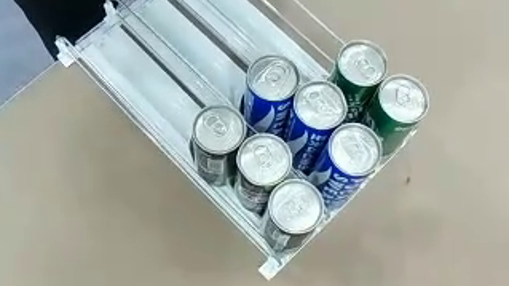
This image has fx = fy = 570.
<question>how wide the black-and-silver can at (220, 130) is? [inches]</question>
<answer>1.8</answer>
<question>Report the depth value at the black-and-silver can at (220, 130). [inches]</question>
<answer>21.5</answer>
